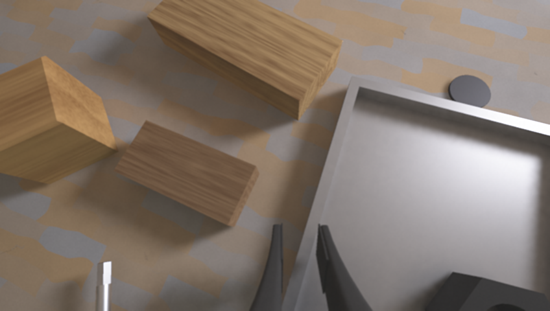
Operator question: is the block at pixel (251,48) to the gripper's left in this view?
(1) No
(2) Yes
Answer: (2)
Operator question: is the coin to the gripper's left in this view?
(1) No
(2) Yes
Answer: (1)
Operator question: is the block at pixel (189,172) to the gripper's left in this view?
(1) No
(2) Yes
Answer: (2)
Operator question: is the block at pixel (50,123) to the gripper's left in this view?
(1) No
(2) Yes
Answer: (2)
Operator question: is the tray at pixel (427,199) to the gripper's left in this view?
(1) Yes
(2) No
Answer: (2)
Operator question: is the spot at pixel (63,99) to the gripper's left in this view?
(1) Yes
(2) No
Answer: (1)
